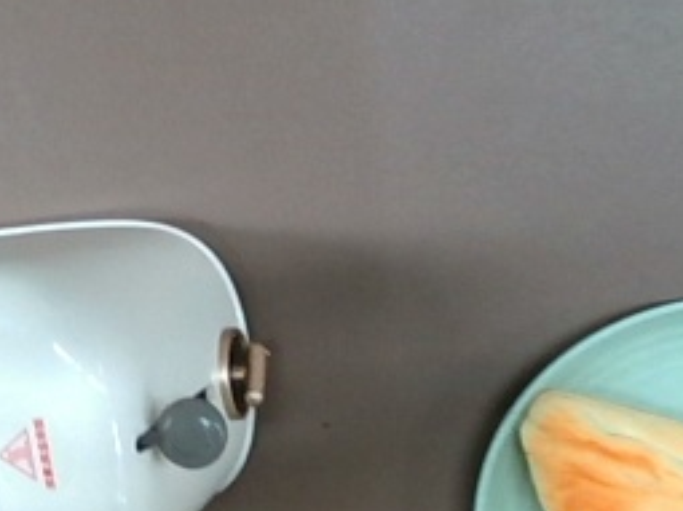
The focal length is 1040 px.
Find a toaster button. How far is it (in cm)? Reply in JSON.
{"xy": [191, 432], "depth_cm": 34.2}
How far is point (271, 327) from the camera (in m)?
0.471
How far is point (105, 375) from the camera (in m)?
0.336
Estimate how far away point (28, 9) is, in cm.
47.2
